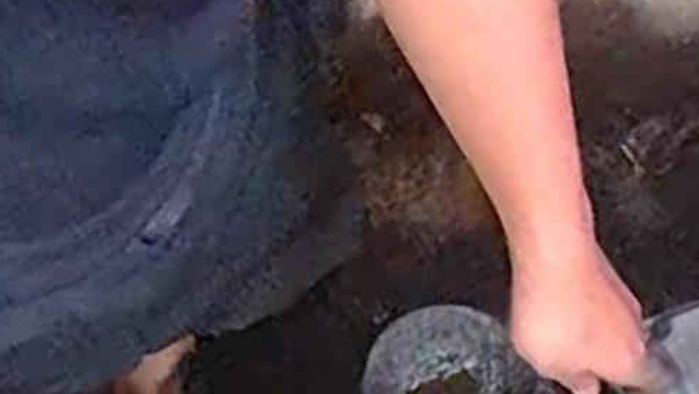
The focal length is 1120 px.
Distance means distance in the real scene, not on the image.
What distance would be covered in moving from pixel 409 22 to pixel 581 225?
0.438 ft

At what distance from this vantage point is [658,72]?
5.055 feet

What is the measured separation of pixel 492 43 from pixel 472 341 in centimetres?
32.7

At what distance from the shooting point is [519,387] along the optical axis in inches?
29.12

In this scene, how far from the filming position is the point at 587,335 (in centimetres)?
57.0

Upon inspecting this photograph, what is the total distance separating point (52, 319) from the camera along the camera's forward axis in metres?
0.764

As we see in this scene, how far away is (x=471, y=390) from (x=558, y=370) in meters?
0.172

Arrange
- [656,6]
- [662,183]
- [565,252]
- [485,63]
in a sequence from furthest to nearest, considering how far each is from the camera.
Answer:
[662,183] → [656,6] → [565,252] → [485,63]

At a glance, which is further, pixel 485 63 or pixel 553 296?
pixel 553 296

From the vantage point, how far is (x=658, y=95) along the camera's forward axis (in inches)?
61.11

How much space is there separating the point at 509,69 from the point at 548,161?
5.3 cm

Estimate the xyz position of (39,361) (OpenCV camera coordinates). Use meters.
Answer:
(-0.206, 0.109, 0.755)

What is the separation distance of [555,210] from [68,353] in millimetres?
382

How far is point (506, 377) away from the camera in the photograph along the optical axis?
0.744 m

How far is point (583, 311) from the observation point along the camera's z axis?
1.842 ft

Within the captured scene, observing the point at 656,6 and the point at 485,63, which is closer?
the point at 485,63

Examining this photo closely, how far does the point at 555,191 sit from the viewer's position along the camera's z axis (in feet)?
1.701

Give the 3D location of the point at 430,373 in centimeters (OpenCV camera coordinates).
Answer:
(5.5, 11.9, 76.3)

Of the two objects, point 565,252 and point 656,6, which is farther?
point 656,6

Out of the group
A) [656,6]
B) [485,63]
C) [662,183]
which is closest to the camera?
[485,63]

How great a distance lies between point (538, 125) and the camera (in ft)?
1.639

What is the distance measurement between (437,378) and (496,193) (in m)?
0.255

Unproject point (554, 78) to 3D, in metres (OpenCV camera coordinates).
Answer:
(0.091, -0.053, 0.493)
